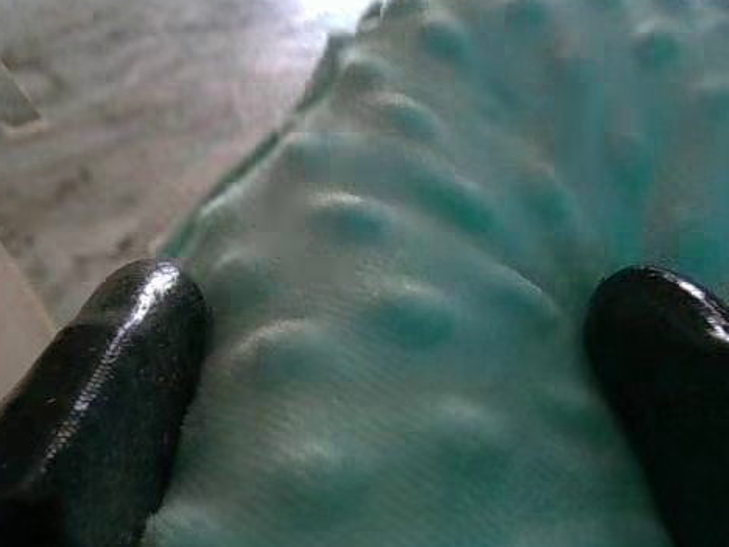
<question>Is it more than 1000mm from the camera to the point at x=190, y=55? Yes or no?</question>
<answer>no</answer>
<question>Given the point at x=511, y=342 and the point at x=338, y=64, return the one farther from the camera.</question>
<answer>point at x=338, y=64</answer>
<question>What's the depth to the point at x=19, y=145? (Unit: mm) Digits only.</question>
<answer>632</answer>
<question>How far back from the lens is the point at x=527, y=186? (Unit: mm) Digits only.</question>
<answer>107</answer>
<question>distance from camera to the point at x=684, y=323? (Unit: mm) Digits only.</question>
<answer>80</answer>
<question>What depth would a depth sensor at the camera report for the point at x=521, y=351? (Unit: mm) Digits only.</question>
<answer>90</answer>
